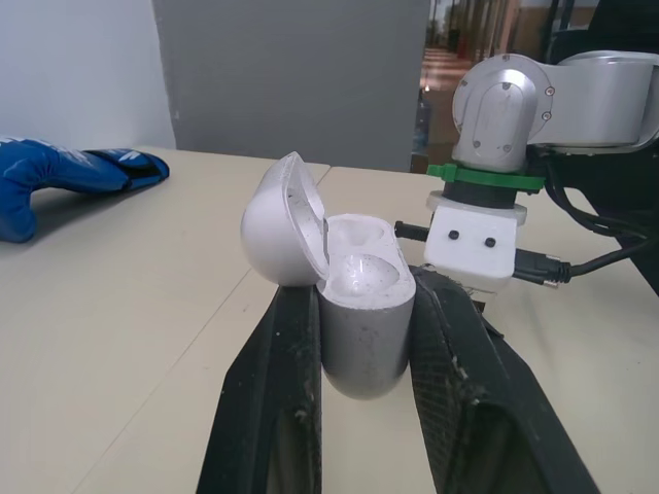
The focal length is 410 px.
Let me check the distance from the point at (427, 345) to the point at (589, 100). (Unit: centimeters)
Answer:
Approximately 22.2 centimeters
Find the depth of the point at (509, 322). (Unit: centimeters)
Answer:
Approximately 33.5 centimeters
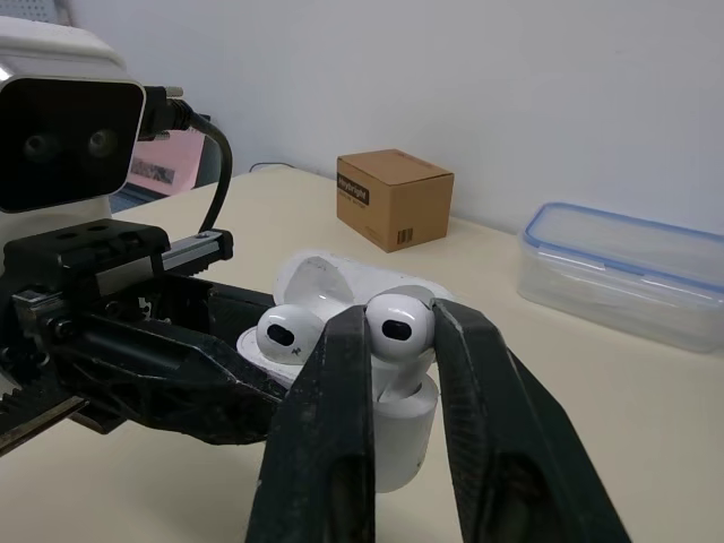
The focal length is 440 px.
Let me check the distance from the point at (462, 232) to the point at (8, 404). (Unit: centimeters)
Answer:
Approximately 56.7 centimeters
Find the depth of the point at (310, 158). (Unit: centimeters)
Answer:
Approximately 81.4 centimeters
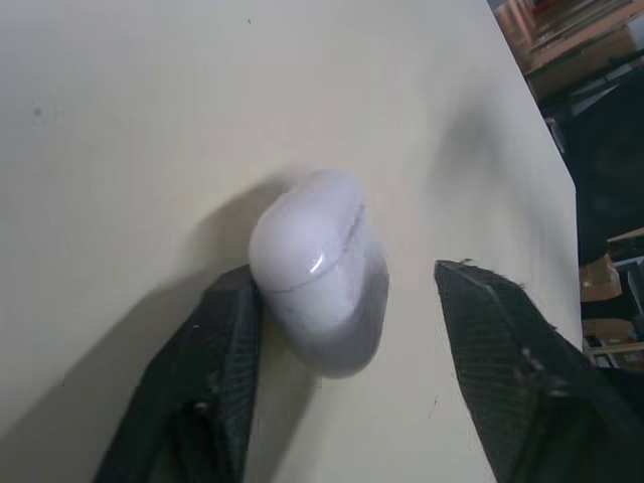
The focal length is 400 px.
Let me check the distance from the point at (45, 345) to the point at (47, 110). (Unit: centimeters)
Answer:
Approximately 5.0 centimeters
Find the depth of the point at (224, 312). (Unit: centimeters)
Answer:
Approximately 7.2 centimeters
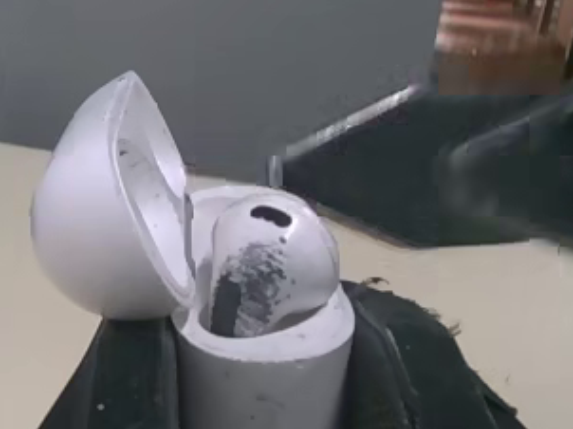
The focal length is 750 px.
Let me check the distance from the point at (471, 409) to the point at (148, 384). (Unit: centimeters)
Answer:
Approximately 2.9 centimeters
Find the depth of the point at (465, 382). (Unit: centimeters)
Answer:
Approximately 7.0 centimeters
